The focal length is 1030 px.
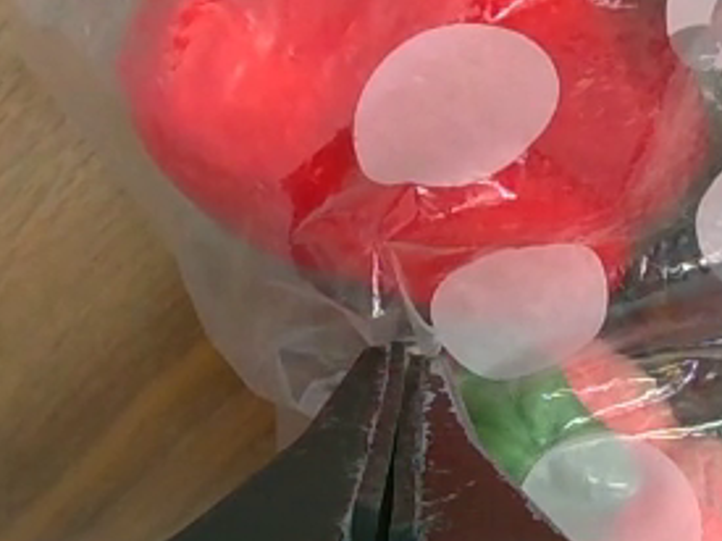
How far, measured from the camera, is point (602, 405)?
0.146 meters

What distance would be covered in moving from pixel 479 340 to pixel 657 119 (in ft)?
0.126

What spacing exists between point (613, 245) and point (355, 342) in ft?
0.126

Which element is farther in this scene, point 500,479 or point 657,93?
point 657,93

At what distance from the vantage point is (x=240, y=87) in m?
0.121

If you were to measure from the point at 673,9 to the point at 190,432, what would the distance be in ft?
0.395

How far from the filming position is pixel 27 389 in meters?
0.195

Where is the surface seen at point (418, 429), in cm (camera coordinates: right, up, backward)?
(0.6, -1.7, -11.1)

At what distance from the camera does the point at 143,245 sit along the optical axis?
19.3cm

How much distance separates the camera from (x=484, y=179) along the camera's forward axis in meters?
0.128

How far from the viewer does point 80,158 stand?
18.8 centimetres

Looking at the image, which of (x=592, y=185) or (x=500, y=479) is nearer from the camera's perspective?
(x=500, y=479)

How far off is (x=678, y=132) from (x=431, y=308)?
0.136ft

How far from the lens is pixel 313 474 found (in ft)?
0.325

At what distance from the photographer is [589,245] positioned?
0.137 meters

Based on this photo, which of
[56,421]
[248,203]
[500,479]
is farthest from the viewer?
[56,421]

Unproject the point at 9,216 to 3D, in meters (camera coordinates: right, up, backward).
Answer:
(-0.062, 0.010, -0.189)

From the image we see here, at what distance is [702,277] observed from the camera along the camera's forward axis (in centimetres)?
14.6

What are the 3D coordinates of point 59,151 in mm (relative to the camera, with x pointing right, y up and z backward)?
(-54, 22, -188)

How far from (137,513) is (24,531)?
21mm

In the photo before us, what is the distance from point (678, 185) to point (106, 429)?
11.6 cm

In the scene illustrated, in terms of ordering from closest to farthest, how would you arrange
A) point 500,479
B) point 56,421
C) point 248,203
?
point 500,479 < point 248,203 < point 56,421

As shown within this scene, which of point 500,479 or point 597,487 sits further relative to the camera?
point 597,487
